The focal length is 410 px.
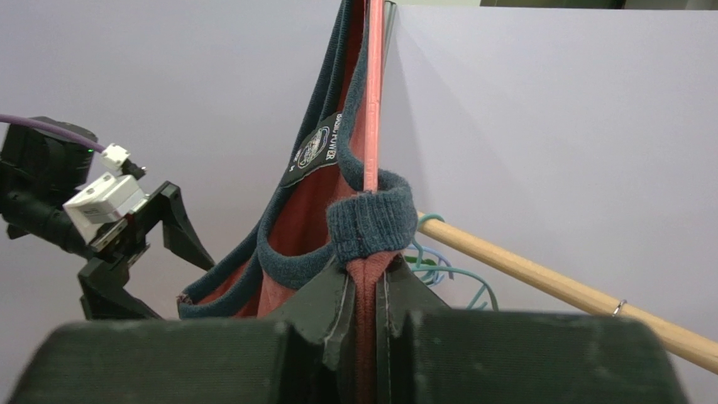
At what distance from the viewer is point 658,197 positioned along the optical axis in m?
0.63

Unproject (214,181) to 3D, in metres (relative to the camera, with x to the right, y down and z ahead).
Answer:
(-0.329, -0.046, 0.926)

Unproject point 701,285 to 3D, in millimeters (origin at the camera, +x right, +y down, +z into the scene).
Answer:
(517, 126, 597)

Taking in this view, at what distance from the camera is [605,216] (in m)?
0.69

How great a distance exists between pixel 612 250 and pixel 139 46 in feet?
3.05

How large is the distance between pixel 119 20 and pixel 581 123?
85.2 centimetres

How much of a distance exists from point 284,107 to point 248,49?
0.15 metres

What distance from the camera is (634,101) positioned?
2.151 ft

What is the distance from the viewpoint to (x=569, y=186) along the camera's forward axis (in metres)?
0.73

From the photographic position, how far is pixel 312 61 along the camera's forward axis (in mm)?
982

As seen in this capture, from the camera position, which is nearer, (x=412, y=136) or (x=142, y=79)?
(x=142, y=79)

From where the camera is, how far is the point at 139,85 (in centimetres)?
77.8

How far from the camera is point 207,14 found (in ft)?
2.66

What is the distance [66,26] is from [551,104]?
86.9 centimetres

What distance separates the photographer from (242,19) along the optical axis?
2.807 feet

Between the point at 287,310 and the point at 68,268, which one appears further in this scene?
the point at 68,268

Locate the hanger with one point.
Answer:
[374, 88]

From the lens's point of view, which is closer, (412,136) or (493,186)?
(493,186)
